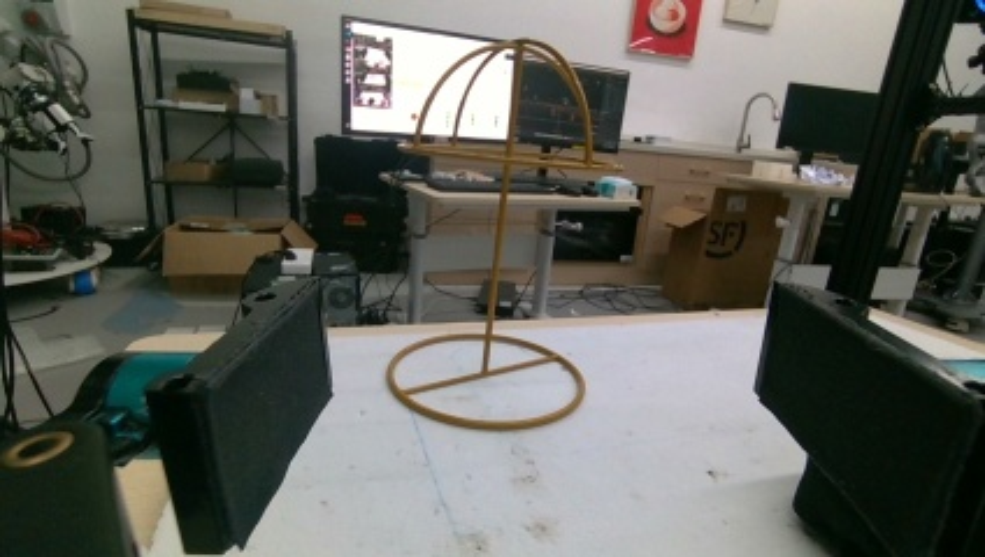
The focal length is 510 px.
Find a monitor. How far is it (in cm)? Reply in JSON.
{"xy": [830, 114], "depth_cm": 278.4}
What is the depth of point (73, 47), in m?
2.601
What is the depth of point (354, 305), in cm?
172.4
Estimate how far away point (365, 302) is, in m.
2.455
